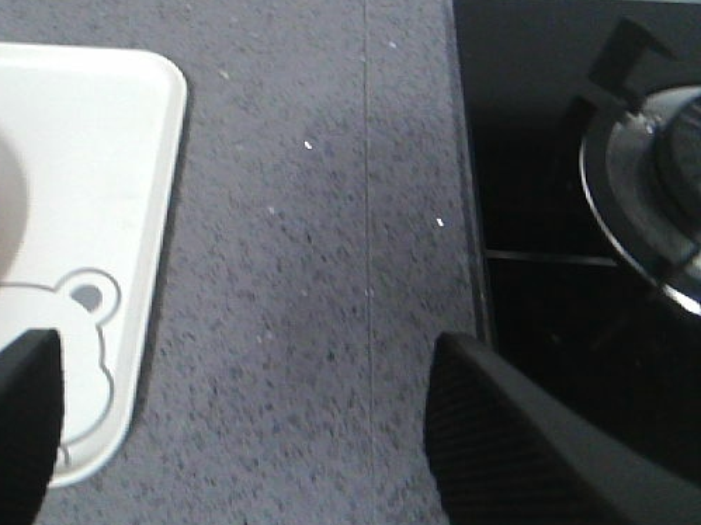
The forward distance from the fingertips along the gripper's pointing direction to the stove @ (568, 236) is 9.6in.
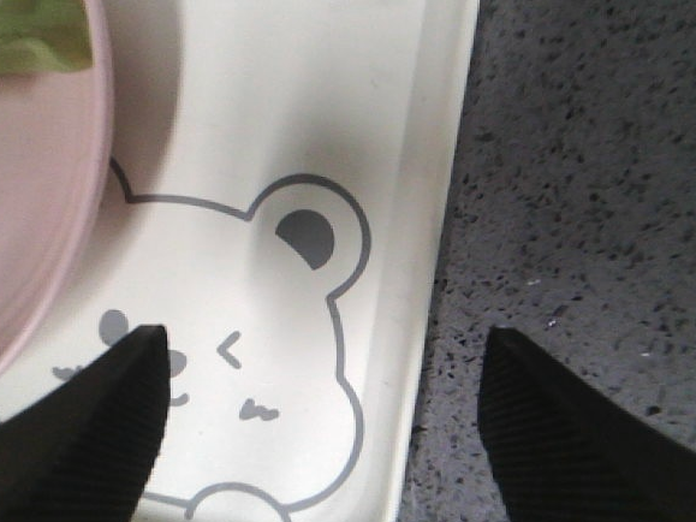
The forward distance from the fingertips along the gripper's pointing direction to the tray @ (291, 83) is 2.6in.
